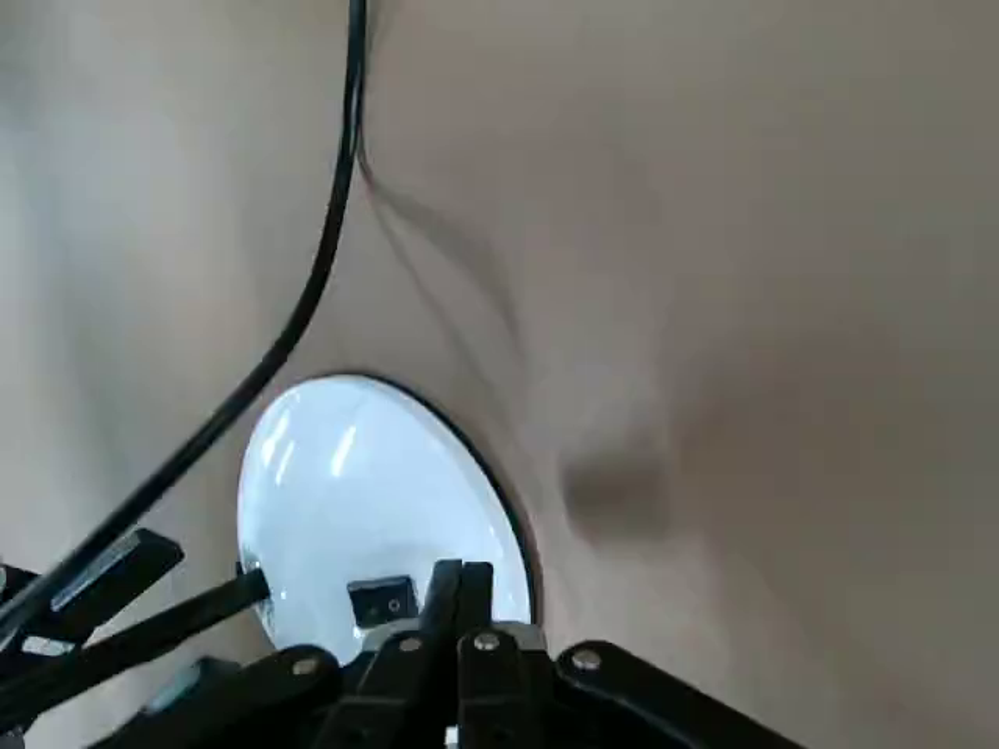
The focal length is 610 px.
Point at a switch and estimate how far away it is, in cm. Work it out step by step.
Position in the image: (384, 598)
Edges: (353, 607), (414, 592)
Size in pixels = √((414 − 353)² + (607 − 592)²) = 63 px
Real size ≈ 2.0 cm
Depth = focal length × real size ÷ size in pixels = 610 × 2.0 ÷ 63 = 19.4 cm
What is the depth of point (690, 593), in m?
0.16
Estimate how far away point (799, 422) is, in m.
0.14
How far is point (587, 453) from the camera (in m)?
0.17
